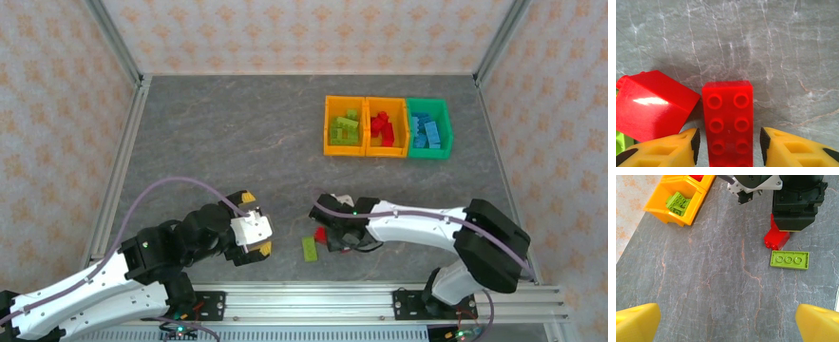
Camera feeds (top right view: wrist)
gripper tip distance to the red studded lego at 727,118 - 1.7 centimetres
